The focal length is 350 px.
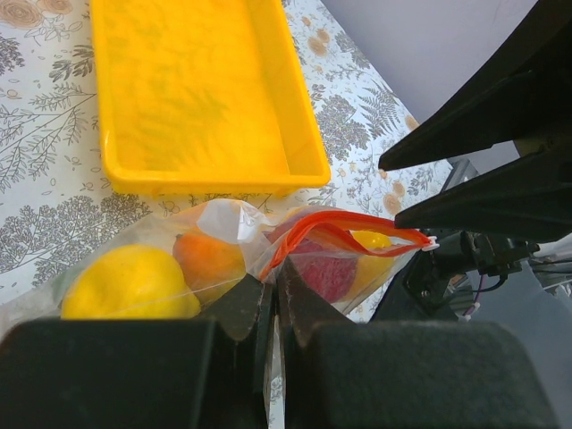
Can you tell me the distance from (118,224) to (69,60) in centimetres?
18.9

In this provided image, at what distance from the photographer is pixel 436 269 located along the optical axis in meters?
0.548

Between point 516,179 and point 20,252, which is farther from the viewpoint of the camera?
point 20,252

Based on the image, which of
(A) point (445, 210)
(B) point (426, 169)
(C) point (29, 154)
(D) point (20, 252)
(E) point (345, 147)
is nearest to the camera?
(A) point (445, 210)

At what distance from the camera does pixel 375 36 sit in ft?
2.268

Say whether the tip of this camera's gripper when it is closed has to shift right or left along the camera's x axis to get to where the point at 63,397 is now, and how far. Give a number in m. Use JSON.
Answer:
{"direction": "left", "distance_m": 0.016}

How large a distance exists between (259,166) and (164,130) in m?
0.122

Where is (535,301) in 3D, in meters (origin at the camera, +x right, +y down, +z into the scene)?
(0.514, 0.168, 0.693)

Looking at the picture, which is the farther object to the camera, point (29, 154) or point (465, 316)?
point (465, 316)

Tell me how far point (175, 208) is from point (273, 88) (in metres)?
0.234

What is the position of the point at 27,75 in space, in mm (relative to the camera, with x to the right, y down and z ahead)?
(-246, -139, 339)

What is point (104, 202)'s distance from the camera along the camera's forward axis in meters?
0.334

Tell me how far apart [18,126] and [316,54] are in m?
0.460

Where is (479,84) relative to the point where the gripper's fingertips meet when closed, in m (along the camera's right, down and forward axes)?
(0.096, -0.081, 0.014)

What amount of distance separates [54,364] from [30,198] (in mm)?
338

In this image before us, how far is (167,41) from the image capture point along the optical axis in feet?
1.441

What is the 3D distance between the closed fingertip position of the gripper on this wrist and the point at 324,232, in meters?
0.024

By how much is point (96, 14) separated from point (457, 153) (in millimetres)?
342

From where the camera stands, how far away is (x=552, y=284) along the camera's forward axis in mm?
731

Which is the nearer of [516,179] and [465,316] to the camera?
[516,179]

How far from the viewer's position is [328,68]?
60.3 centimetres

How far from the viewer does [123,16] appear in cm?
41.8

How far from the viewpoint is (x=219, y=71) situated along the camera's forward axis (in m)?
0.468

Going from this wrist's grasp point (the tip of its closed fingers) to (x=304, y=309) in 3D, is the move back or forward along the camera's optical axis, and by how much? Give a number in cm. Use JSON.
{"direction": "back", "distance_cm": 6.5}

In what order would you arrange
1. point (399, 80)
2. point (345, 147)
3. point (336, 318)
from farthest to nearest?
point (399, 80) > point (345, 147) > point (336, 318)

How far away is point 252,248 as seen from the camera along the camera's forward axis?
0.441 feet

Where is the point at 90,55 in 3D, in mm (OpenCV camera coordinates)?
(-207, -178, 380)
